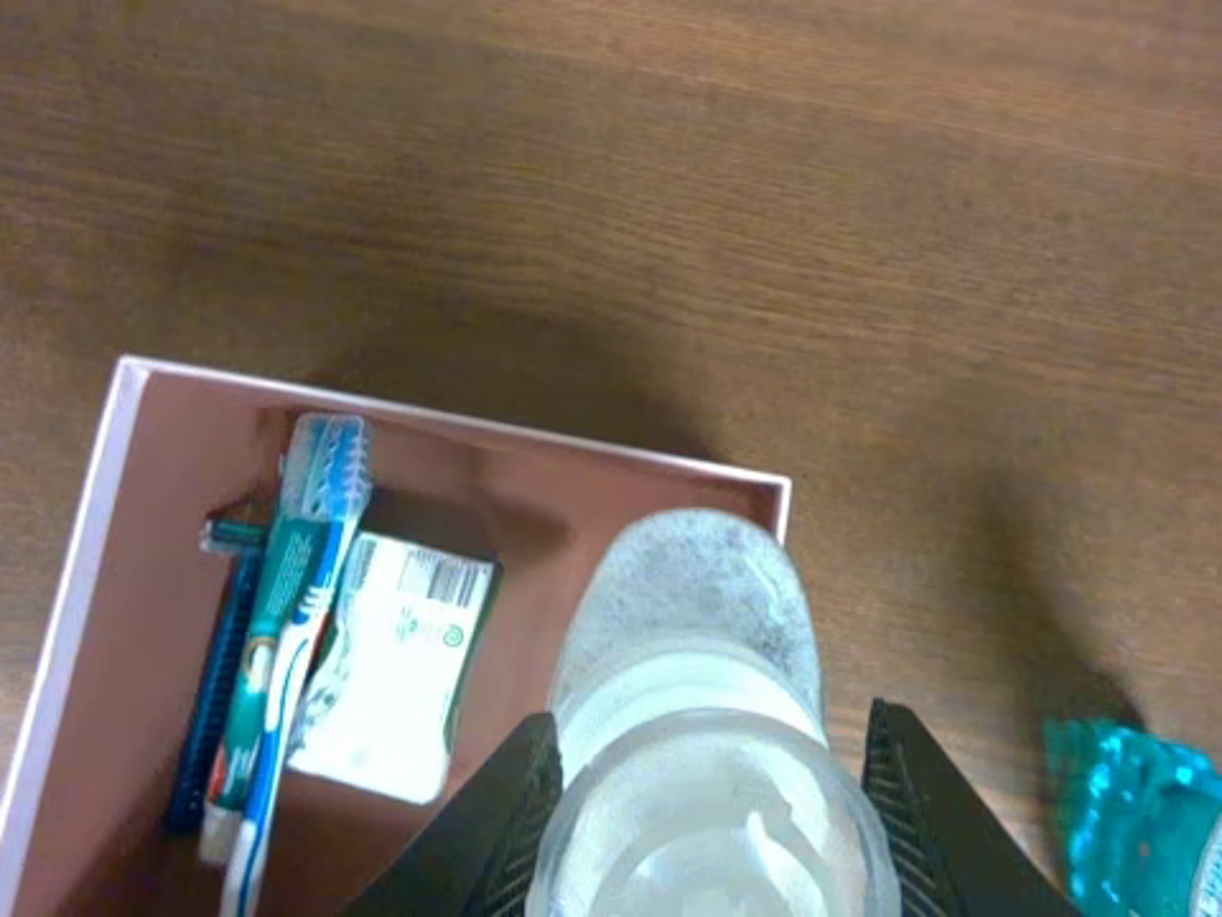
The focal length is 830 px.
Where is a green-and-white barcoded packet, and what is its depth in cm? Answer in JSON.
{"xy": [372, 739], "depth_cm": 28.1}
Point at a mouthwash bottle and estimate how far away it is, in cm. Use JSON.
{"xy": [1187, 844], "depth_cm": 25.8}
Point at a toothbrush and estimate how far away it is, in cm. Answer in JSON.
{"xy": [327, 497], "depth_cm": 27.3}
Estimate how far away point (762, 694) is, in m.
0.09
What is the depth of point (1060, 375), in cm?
33.9
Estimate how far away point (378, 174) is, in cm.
33.1
